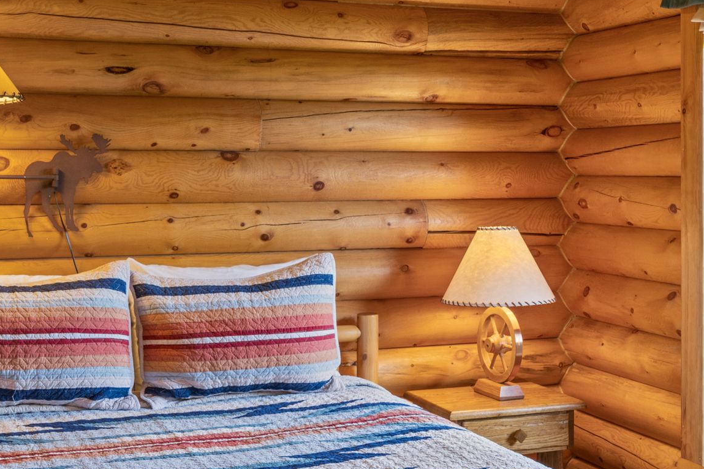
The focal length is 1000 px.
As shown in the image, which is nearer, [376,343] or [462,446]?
[462,446]

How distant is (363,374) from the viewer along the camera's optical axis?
384cm

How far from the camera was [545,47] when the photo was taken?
166 inches

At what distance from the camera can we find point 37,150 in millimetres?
3556

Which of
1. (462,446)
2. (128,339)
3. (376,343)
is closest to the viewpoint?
(462,446)

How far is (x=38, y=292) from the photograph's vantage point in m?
3.13

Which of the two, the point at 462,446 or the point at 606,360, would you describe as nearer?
the point at 462,446

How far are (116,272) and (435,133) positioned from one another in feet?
4.76

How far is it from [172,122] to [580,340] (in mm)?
1907

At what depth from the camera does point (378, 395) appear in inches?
131

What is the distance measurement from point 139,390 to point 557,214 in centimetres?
197

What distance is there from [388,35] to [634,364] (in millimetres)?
1608

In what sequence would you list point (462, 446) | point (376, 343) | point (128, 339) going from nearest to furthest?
1. point (462, 446)
2. point (128, 339)
3. point (376, 343)

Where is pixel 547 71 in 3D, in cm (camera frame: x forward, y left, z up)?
(425, -84, 70)

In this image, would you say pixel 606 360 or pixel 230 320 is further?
pixel 606 360

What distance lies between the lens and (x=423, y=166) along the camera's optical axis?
4.07 meters

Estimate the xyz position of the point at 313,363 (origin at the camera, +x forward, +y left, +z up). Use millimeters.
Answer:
(3324, 126, -426)

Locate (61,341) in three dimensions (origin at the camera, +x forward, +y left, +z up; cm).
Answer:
(307, 87, -32)

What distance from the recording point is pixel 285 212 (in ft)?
12.8

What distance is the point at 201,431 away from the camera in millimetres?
2865

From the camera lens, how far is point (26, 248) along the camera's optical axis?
3566 millimetres

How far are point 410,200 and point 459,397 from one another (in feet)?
2.67

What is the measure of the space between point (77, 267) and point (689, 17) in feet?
7.62
